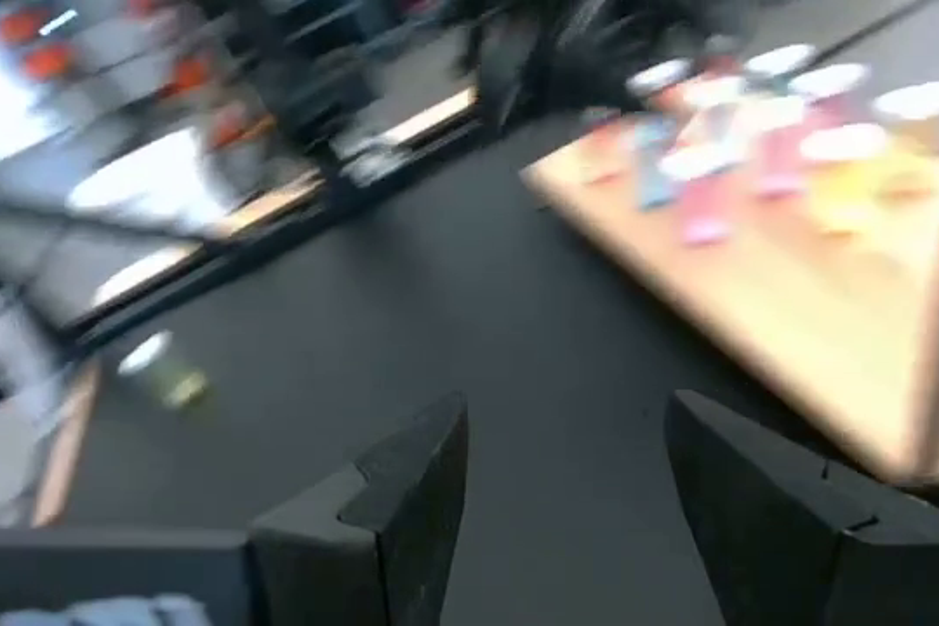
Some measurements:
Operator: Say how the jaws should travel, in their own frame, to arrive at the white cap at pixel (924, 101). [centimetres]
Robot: right: 22.0, up: 5.8, forward: 23.9
